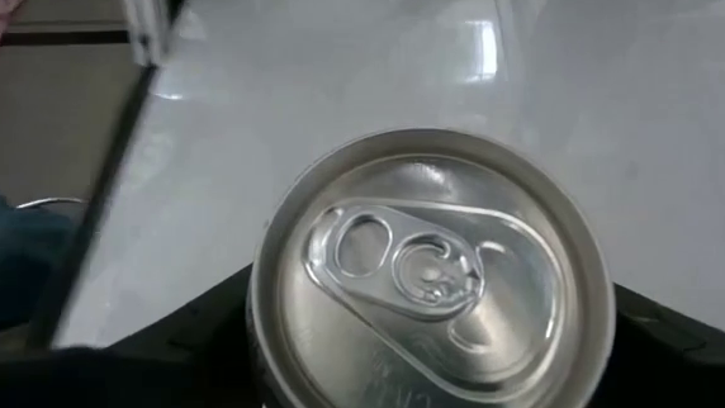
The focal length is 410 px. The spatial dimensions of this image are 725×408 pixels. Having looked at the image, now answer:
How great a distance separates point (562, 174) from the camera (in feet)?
0.776

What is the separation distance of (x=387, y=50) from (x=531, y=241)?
25.8cm

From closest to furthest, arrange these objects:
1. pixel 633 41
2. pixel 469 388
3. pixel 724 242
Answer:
pixel 469 388
pixel 724 242
pixel 633 41

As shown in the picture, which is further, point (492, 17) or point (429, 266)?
point (492, 17)

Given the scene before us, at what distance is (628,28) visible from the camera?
11.24 inches

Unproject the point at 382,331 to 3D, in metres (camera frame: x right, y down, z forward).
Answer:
(0.003, 0.020, 0.064)

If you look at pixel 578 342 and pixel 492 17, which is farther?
pixel 492 17

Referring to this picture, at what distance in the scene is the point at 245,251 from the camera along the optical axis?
0.236 metres

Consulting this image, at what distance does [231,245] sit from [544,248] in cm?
20.0

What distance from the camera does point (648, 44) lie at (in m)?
0.276

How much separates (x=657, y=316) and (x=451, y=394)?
0.139 ft

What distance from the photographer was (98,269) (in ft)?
0.788

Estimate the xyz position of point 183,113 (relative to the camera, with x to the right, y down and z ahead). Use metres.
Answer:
(-0.124, -0.063, 0.292)

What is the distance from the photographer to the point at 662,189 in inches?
8.86

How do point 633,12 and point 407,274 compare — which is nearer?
point 407,274

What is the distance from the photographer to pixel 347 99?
0.281m

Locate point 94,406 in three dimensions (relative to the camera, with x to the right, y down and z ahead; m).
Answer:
(-0.026, 0.020, 0.040)

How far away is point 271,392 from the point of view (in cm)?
6.5

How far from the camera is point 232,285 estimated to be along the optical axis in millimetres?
87

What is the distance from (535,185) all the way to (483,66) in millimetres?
233

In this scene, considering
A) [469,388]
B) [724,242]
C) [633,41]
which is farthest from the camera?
[633,41]

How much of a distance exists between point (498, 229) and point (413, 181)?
18mm

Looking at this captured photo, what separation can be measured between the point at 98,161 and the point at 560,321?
12.52 inches
